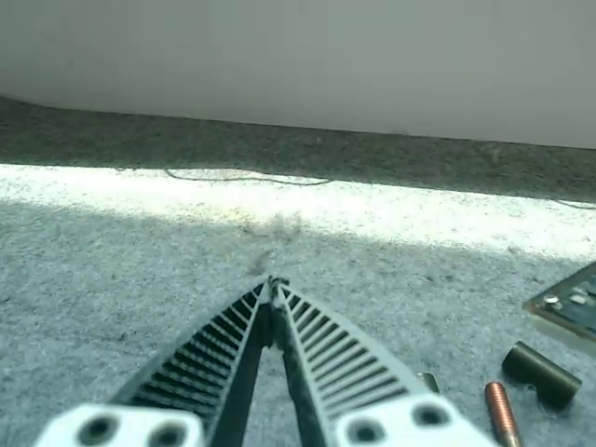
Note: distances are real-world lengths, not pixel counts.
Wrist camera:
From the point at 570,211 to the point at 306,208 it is 219 mm.
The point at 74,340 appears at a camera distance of 248 mm.
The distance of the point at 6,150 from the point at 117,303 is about 265 mm.
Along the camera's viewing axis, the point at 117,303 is 270 mm out.
